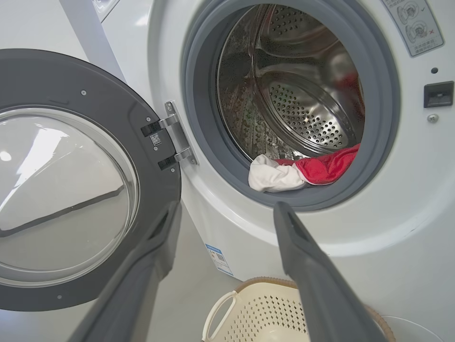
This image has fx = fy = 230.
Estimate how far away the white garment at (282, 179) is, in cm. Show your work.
Real size ≈ 9.8 cm
Opposite edges: (249, 168), (302, 187)
Apparent size = √((302 - 249)² + (187 - 168)²) = 56 px
Distance from the camera = focal length × real size / apparent size = 230 × 9.8 / 56 = 40.2 cm
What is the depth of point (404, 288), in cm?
29.6
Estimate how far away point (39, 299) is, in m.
0.40
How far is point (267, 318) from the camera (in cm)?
48.3
